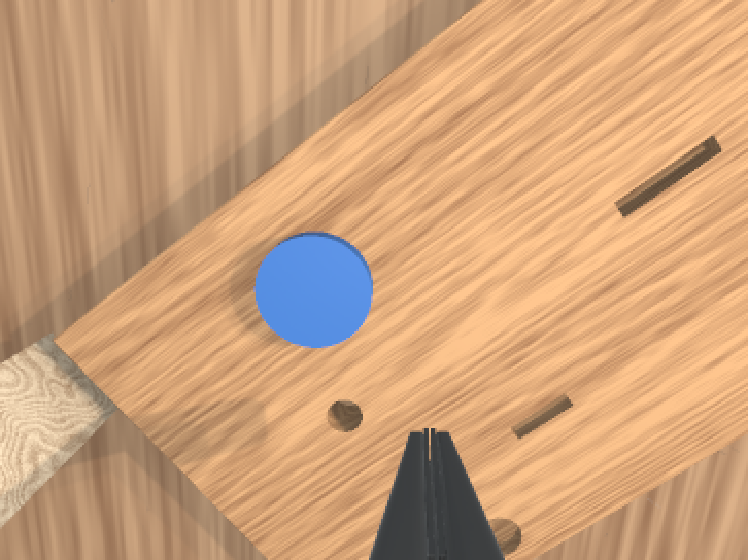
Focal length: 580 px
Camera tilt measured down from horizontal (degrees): 74°
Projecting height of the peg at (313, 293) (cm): 0.6 cm
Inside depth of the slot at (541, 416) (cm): 0.5 cm
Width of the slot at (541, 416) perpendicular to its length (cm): 0.5 cm
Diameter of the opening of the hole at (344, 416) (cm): 1.1 cm
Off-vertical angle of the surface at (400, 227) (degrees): 90°
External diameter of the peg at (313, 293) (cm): 3.2 cm
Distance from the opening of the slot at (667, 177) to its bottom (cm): 0.9 cm
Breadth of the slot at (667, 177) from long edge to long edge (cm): 0.5 cm
